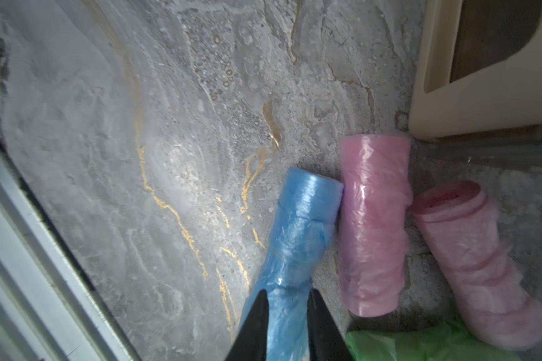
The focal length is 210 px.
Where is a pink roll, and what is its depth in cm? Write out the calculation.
Pixel: (375, 156)
Edges: (373, 316), (377, 135)
Apparent size = sqrt((377 - 373)^2 + (316 - 135)^2) = 181 px
Real size ≈ 10.3 cm
Depth = focal length * real size / apparent size = 210 * 10.3 / 181 = 12.0 cm
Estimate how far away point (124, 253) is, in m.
0.148
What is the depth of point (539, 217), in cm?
15.8
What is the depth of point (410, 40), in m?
0.141
